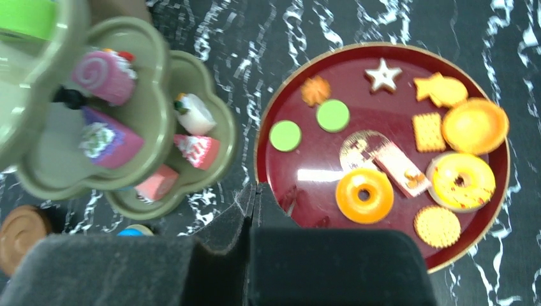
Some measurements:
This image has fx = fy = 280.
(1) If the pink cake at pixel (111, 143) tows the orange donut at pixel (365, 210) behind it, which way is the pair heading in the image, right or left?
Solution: left
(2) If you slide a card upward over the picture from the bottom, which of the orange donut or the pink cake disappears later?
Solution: the pink cake
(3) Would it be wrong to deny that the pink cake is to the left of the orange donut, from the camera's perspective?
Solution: yes
